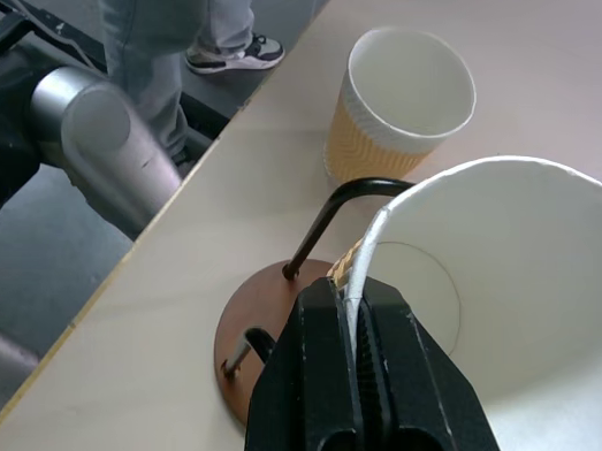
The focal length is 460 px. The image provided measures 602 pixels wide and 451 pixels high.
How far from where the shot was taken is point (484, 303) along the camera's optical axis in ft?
0.477

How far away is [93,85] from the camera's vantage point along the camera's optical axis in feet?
1.282

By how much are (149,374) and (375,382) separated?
196 mm

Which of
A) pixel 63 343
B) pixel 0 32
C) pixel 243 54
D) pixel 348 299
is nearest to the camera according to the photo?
pixel 348 299

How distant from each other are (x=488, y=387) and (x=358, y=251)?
8.0 centimetres

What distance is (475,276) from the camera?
14.4cm

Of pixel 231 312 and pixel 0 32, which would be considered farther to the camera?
pixel 0 32

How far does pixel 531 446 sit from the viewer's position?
0.110m

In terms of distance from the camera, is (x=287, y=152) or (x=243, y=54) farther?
(x=243, y=54)

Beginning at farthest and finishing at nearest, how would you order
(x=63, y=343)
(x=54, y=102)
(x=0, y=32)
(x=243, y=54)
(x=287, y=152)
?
1. (x=243, y=54)
2. (x=0, y=32)
3. (x=54, y=102)
4. (x=287, y=152)
5. (x=63, y=343)

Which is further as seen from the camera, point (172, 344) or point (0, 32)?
point (0, 32)

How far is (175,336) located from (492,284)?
6.50 inches

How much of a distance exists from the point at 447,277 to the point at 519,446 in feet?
0.181

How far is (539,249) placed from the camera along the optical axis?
115 mm

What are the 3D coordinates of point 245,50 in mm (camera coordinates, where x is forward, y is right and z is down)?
(1342, -159, -511)

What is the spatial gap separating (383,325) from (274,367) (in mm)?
18

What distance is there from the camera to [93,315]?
0.235 meters

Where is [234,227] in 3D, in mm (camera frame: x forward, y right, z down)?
(270, -39, 1)

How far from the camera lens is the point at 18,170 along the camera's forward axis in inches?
14.20

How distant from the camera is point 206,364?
0.785 ft

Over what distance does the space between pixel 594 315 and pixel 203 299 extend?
0.618 feet

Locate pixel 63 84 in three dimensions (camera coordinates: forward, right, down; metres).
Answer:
(0.381, -0.198, -0.118)

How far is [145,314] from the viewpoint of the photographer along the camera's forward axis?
0.791 ft
